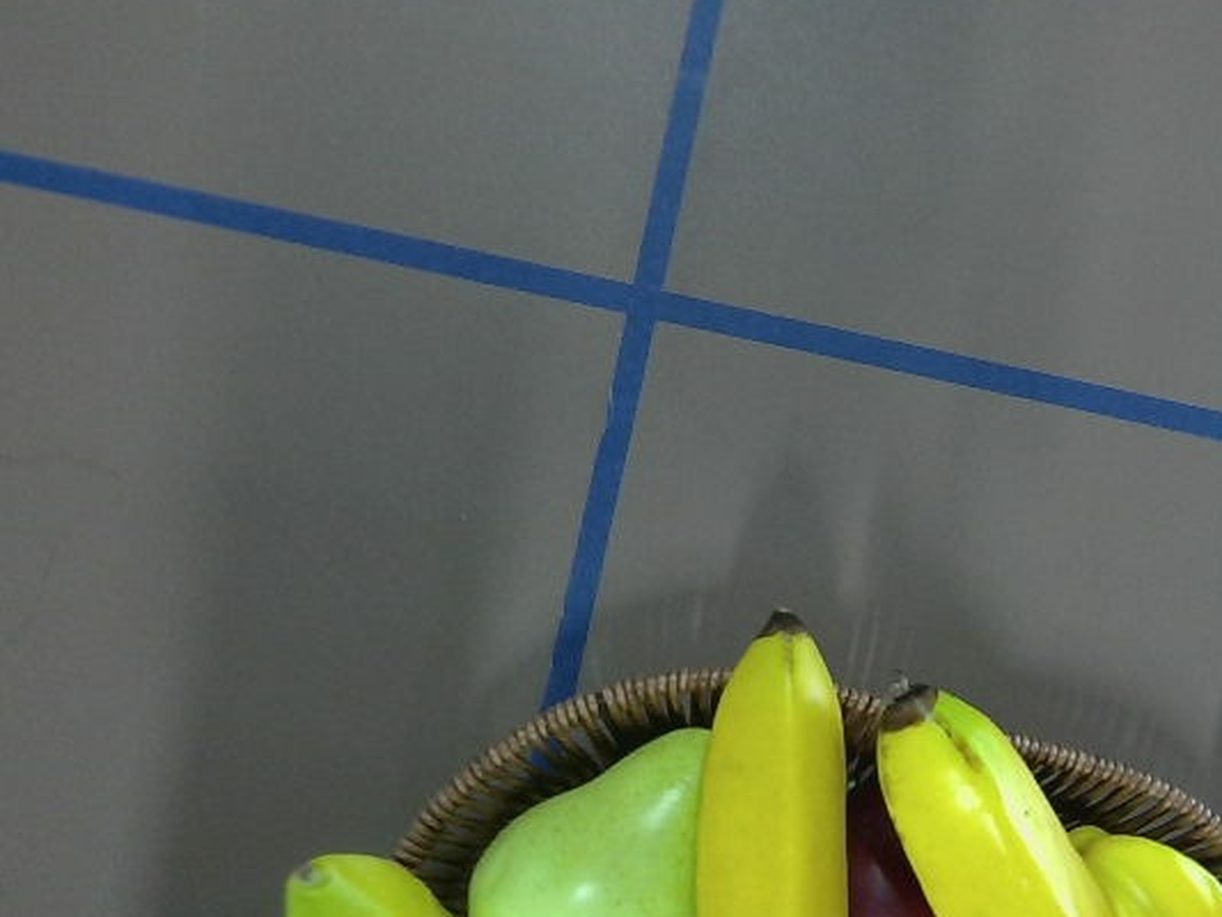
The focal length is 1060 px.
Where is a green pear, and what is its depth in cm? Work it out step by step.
Position in the image: (583, 883)
Edge pixels: (474, 871), (694, 882)
Span in pixels = √((694 − 474)² + (882 − 871)²) = 220 px
Physical span ≈ 6.3 cm
Depth = focal length × physical span / span in pixels = 1060 × 6.3 / 220 = 30.4 cm
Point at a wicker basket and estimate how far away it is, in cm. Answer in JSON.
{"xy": [599, 727], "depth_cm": 32.4}
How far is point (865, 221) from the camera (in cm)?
36.6
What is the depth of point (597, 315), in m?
0.359
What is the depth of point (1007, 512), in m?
0.371
